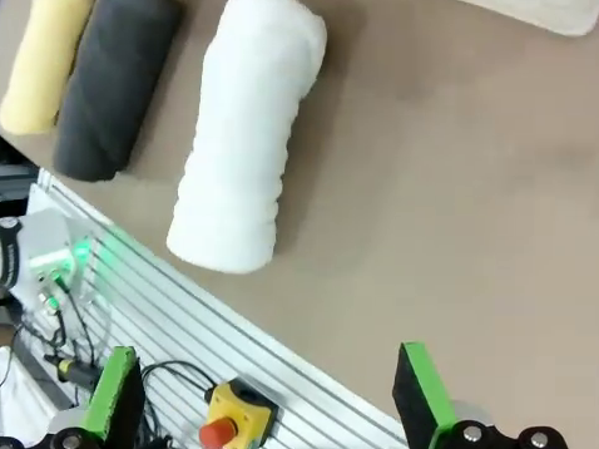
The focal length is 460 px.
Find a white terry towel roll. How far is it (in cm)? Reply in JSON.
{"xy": [265, 54], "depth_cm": 29.1}
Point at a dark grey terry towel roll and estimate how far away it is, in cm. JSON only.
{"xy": [133, 21], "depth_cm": 37.7}
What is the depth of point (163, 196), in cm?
45.6
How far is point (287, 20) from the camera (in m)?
0.285
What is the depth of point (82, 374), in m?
0.791
